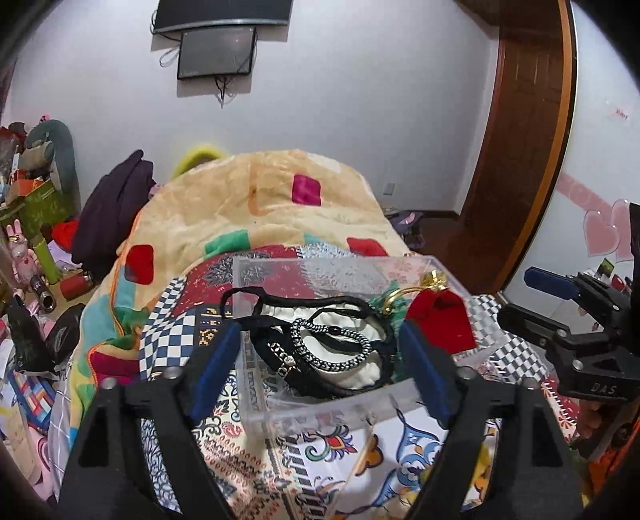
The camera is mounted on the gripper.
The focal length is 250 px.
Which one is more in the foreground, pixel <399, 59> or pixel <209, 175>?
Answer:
pixel <209, 175>
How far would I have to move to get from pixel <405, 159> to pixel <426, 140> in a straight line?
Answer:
approximately 0.25 m
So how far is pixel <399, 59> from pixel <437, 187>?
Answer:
approximately 1.13 m
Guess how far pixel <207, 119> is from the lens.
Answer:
approximately 1.10 m
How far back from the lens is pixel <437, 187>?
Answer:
approximately 1.91 m
